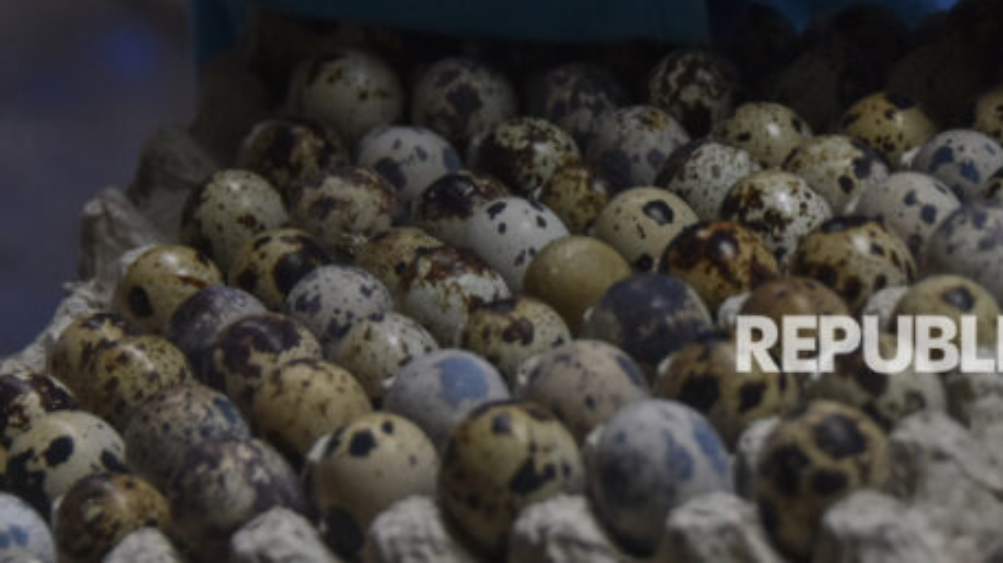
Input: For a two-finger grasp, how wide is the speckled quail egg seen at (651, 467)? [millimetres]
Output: ~27 mm
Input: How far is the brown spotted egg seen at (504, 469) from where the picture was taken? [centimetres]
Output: ~50.6 cm
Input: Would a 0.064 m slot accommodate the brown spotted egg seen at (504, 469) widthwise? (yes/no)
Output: yes
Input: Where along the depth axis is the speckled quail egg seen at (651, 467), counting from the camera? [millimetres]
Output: ~500 mm
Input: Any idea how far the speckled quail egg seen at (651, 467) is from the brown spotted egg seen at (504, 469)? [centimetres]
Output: ~2.8 cm
